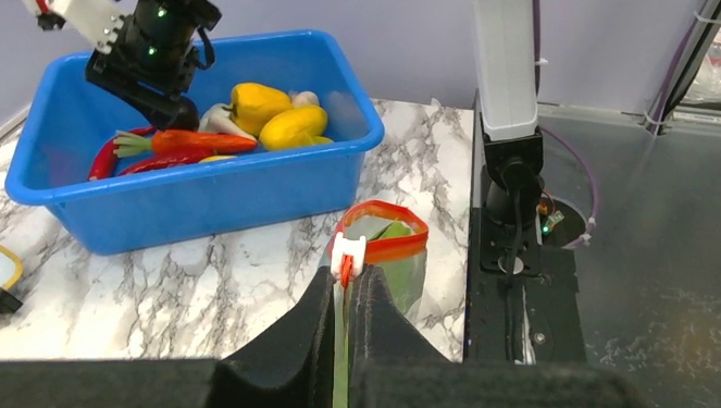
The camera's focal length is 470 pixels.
Estimate how far the spot at (476,162) lies from the spot at (658,330) in the physical scene. Reply in plain English.
Answer: My estimate is 32.5 cm.
Determine whether the spot at (497,57) is located at a distance greater than 90 cm from the camera. (yes/no)
Answer: No.
How far is the spot at (563,218) from where the picture was taken? Reply in plain English.
Answer: It's about 61.5 cm away.
distance camera the spot at (694,232)
Reply in plain English.
Answer: Around 60.1 cm.
So how far away from us is the spot at (658,330) in this picture? Reply in plain English.
Answer: Estimated at 49.4 cm.
